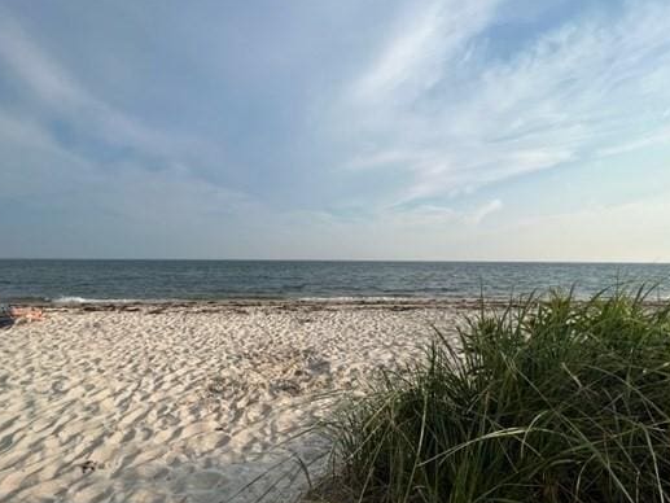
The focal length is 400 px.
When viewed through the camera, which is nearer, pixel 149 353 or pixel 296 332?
pixel 149 353

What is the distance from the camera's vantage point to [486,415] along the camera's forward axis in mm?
1646

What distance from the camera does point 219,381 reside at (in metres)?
5.55

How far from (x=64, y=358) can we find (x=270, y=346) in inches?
145

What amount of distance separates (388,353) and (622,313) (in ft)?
18.8

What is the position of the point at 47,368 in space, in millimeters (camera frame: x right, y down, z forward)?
(-4563, 1874, 5993)

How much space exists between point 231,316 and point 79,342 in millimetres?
5045

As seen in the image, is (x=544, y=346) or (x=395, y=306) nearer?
(x=544, y=346)

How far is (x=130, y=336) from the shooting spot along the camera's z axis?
8869 mm

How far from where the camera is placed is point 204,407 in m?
4.57

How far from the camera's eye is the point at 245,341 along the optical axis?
8.57 metres

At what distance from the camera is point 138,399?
4.74 meters

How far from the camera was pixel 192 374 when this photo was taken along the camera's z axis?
5.93 m

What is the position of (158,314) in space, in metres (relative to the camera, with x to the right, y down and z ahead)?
(-5.98, 2.17, 13.10)

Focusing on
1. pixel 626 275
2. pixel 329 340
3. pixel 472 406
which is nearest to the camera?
pixel 472 406

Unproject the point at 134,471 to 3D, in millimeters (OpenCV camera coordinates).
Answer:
(-1640, 1799, 3095)

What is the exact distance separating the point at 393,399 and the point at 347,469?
1.41 feet

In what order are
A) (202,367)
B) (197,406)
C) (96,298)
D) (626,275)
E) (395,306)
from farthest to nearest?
(96,298) > (395,306) > (202,367) > (197,406) > (626,275)

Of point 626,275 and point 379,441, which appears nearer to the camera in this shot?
point 379,441

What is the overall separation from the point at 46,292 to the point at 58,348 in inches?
880

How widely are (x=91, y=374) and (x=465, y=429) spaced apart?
593 cm

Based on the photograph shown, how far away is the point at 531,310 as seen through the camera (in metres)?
2.38

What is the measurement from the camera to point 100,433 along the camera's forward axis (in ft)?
12.4
